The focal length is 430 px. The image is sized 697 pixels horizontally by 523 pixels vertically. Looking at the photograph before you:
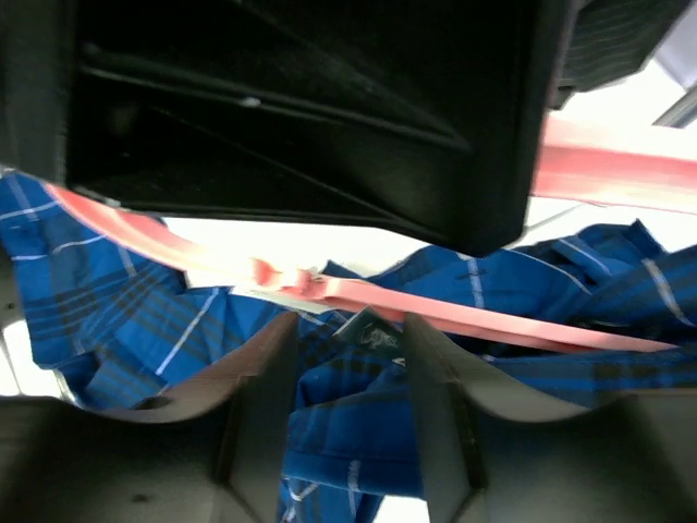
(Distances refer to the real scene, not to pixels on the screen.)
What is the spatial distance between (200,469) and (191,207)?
0.038 meters

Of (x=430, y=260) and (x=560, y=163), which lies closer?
(x=560, y=163)

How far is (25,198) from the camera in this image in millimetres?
390

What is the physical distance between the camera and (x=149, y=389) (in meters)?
0.299

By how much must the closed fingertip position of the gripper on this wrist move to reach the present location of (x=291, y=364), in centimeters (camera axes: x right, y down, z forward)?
(-1.9, 1.3, -0.7)

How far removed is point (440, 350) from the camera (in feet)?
0.347

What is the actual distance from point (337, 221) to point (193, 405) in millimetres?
39

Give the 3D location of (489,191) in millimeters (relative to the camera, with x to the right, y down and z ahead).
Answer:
(20, -11, 63)

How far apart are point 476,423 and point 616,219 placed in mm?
459

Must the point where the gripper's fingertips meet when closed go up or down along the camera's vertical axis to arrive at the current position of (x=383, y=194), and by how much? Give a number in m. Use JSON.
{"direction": "up", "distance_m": 0.031}

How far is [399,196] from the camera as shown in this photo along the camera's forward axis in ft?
0.223

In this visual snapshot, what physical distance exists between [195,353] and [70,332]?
0.478 ft

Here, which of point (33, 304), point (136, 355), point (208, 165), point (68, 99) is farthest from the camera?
point (33, 304)

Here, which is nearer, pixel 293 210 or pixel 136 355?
pixel 293 210

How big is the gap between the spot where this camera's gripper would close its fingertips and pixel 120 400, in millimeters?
233

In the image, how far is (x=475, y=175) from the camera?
0.197 feet

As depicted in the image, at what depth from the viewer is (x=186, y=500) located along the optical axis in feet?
0.205

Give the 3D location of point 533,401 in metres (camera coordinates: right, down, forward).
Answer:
(0.031, 0.023, 0.072)

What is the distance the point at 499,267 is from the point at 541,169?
0.165 metres

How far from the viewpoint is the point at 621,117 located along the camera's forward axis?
480 mm

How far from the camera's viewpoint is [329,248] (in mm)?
411

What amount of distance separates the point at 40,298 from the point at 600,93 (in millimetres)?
617

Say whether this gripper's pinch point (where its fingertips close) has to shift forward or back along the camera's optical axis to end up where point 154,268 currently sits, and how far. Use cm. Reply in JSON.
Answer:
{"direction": "forward", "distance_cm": 21.5}

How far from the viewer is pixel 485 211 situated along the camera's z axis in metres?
0.068

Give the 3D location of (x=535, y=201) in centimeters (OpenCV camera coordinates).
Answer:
(18.2, -6.5, 42.4)

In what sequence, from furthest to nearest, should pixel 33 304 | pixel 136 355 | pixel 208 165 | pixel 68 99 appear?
pixel 33 304 → pixel 136 355 → pixel 208 165 → pixel 68 99
